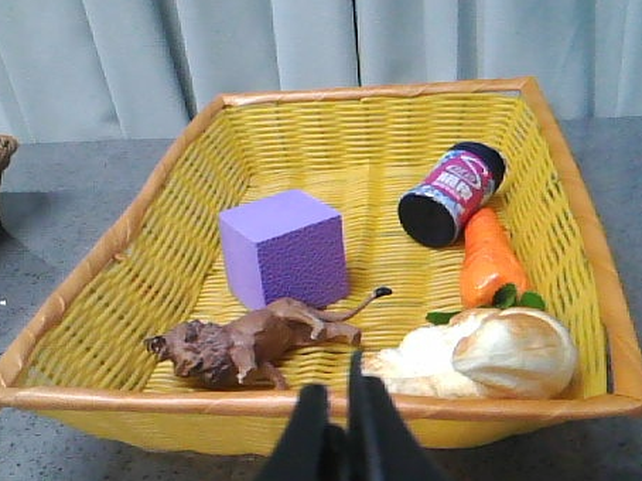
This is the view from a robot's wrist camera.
Report the depth value at the spot at pixel (286,111). (in cm) Just the number.
61.3
Is the spot at pixel (567,470) more than 69 cm from where the picture was taken? True or false?
False
Range to the spot at pixel (242,277) in cm? Just the number.
44.0
Please give distance of the spot at pixel (153,368) from the spot at pixel (286,111). (in cm) Just the number.
28.5
Who's closer to the camera, the spot at pixel (549,473) or the spot at pixel (374,459)?
spot at pixel (374,459)
Range to the spot at pixel (341,416) in cm? Just the number.
9.8
